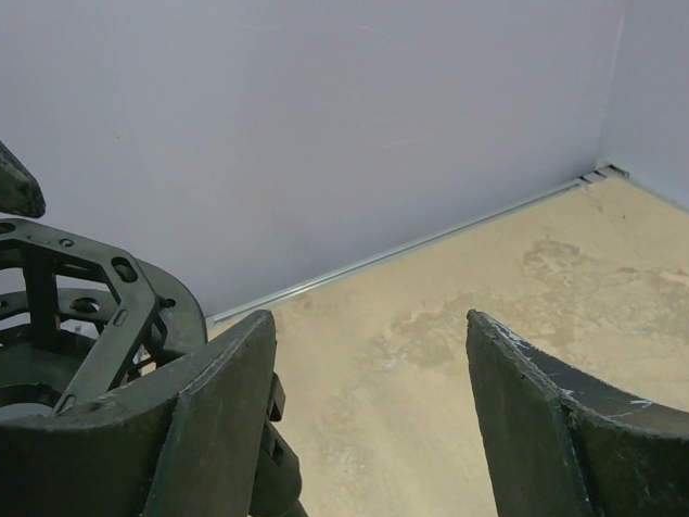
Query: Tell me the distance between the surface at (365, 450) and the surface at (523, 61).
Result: 52.2 cm
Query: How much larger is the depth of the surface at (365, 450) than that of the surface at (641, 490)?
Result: 36.3 cm
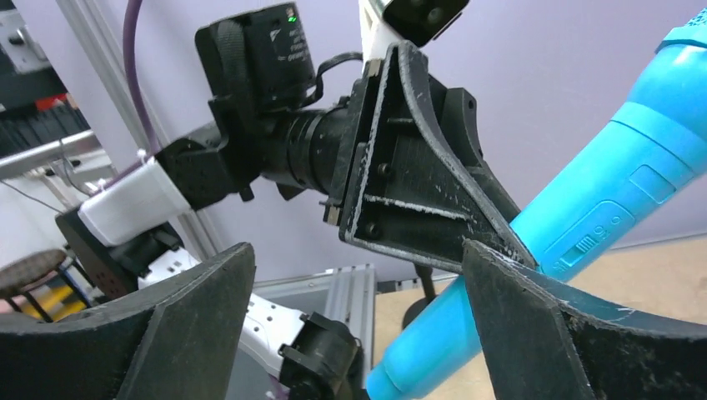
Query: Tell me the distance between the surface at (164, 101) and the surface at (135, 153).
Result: 14.5 cm
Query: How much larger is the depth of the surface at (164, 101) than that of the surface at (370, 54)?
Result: 43.8 cm
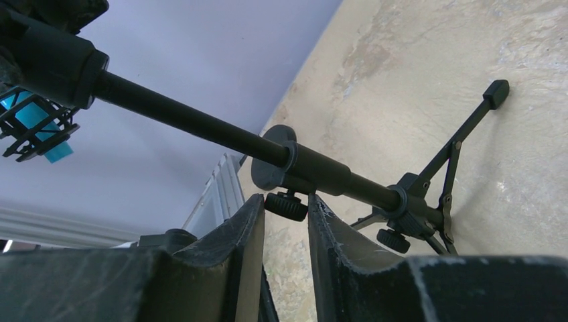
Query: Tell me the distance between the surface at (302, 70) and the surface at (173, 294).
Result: 50.0 cm
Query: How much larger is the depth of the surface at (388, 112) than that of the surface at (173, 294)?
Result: 27.3 cm
